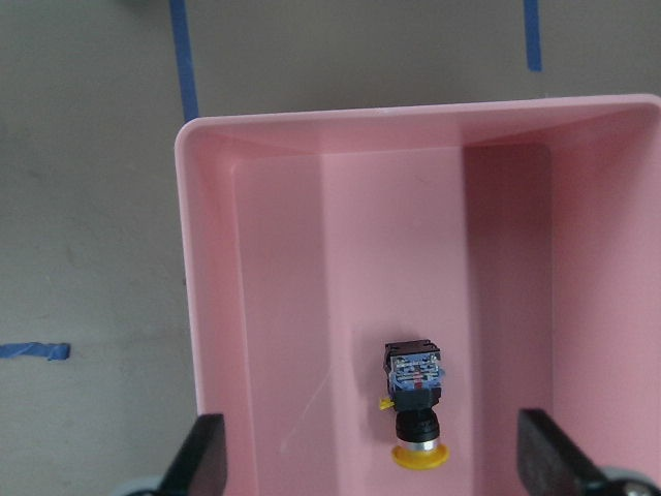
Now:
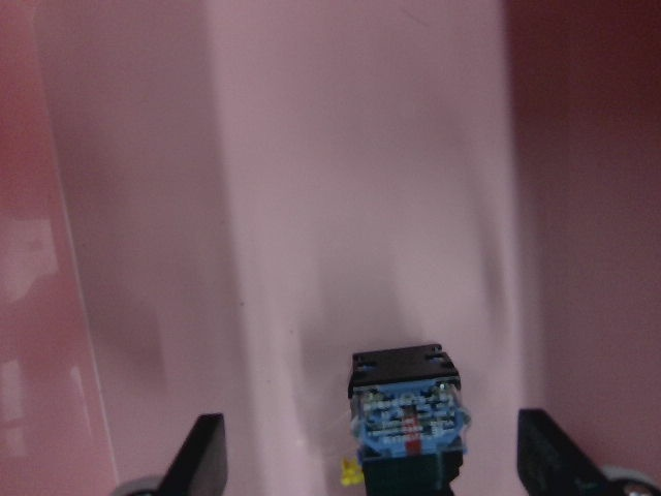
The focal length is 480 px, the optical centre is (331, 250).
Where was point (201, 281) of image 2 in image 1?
[309, 304]
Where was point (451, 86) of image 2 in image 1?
[438, 212]
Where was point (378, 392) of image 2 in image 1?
[402, 359]
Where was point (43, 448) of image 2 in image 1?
[214, 394]
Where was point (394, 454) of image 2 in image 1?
[409, 389]
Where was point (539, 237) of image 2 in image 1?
[479, 286]
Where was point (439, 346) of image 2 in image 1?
[429, 340]
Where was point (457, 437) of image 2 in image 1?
[438, 381]
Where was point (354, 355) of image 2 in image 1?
[386, 345]
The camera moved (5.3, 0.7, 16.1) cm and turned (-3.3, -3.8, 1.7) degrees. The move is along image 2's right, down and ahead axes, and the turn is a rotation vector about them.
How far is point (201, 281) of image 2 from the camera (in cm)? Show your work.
Same point in image 1: (309, 304)
Lens distortion: small
Corrected for the turn = (309, 304) rotated by (3.3, 3.8, -1.7) degrees = (342, 276)
Parallax in x = 342 - 201 = 141 px
Pixels from centre = 342 - 331 = 11 px
Depth = (focal length × move right - pixels from centre × move ahead) / parallax = (480 × 5.3 - 11 × 16.1) / 141 = (2544 - 177.1) / 141 = 2366.9 / 141 = 16.8 cm
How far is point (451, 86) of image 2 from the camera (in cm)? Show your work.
Same point in image 1: (438, 212)
Lens distortion: small
Corrected for the turn = (438, 212) rotated by (3.3, 3.8, -1.7) degrees = (471, 179)
Parallax in y = 179 - 86 = 93 px
Pixels from centre = 179 - 250 = -71 px
Depth = (focal length × move down - pixels from centre × move ahead) / parallax = (480 × 0.7 - (-71) × 16.1) / 93 = (336 - (-1143.1)) / 93 = 1479.1 / 93 = 15.9 cm
